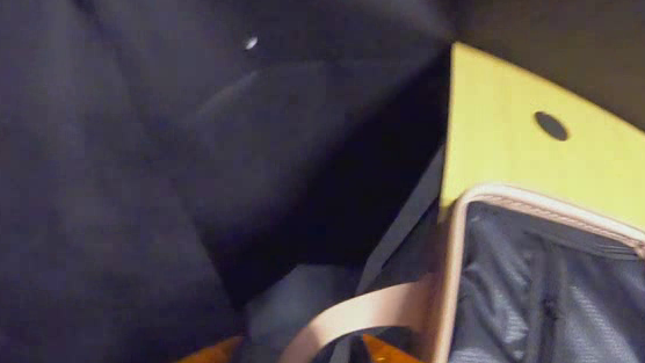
(1) please estimate depth for the surface at column 609, row 123
[A] 263 mm
[B] 92 mm
[C] 445 mm
[D] 156 mm
Solution: C
(2) Range to the surface at column 275, row 233?
[A] 730 mm
[B] 1214 mm
Solution: A
(3) Tell which is farther away: the surface at column 609, row 181 or the surface at column 441, row 82.
[A] the surface at column 441, row 82
[B] the surface at column 609, row 181
Solution: A
(4) In this picture, how far from the camera is the surface at column 502, row 180?
[A] 635 mm
[B] 330 mm
Solution: B
(5) Is the surface at column 520, row 36 at less than 230 mm from the camera?
[A] Yes
[B] No
Solution: B
